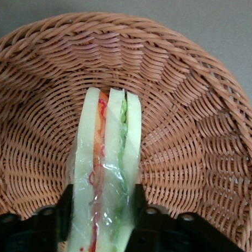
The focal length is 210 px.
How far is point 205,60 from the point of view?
15.9 cm

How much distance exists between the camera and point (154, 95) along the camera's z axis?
0.696ft

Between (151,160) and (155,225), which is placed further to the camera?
(151,160)

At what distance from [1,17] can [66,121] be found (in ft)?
0.41

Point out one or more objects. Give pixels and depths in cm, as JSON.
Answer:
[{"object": "sandwich", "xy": [108, 151], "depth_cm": 15.7}]

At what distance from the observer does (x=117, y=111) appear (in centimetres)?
17.3

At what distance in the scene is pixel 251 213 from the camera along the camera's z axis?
18.2cm

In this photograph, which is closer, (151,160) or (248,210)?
(248,210)

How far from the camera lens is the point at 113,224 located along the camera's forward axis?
0.469ft

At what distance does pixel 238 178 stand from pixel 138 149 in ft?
0.33

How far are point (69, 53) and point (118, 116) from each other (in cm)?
7.2

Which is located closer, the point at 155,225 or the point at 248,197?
the point at 155,225

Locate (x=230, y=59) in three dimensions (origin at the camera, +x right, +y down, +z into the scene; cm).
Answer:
(10.6, -6.7, 21.4)

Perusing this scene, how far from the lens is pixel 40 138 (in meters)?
0.23

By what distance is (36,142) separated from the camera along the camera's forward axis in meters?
0.23

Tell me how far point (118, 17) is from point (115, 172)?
0.11 metres

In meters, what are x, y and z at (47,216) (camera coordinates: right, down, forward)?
(-0.039, 0.045, 0.104)

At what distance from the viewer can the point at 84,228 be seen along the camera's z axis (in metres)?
0.14
